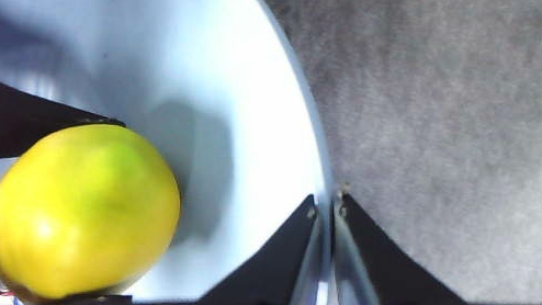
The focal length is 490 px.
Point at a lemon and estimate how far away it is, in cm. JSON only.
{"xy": [86, 206], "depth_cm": 16.3}
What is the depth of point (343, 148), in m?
0.260
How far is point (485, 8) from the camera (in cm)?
21.8
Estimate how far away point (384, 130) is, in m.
0.246
